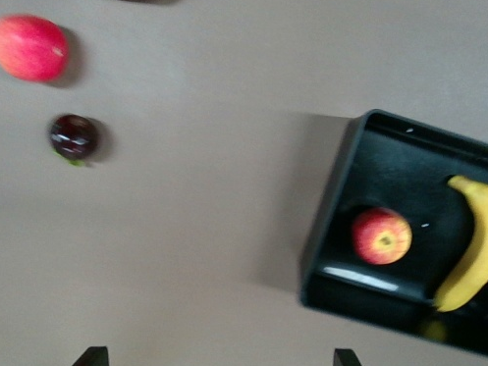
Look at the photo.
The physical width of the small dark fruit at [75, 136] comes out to 0.06 m.
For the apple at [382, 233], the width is 0.07 m.
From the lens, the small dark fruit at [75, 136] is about 0.47 m away.
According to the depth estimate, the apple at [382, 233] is 0.47 m from the camera.
